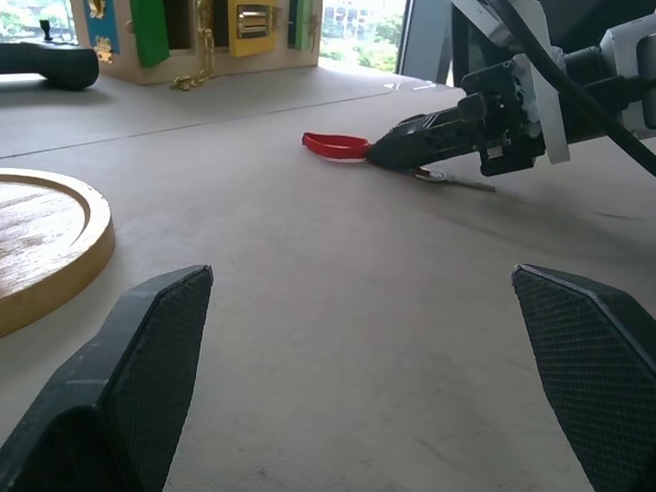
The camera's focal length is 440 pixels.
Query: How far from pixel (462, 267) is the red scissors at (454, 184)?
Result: 0.101 m
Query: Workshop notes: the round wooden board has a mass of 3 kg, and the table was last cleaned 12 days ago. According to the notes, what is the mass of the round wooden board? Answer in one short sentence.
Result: The round wooden board has a mass of 3 kg.
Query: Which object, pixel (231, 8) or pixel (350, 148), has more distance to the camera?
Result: pixel (231, 8)
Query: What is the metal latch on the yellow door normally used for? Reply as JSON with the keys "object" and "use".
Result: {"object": "metal latch", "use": "keeping a door closed"}
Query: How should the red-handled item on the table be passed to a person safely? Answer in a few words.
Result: Handle first, metal end away
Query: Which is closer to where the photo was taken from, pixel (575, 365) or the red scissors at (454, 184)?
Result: pixel (575, 365)
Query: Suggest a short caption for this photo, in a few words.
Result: Robot arm at work on a grey tabletop
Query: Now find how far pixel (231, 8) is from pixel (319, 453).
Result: 0.469 m
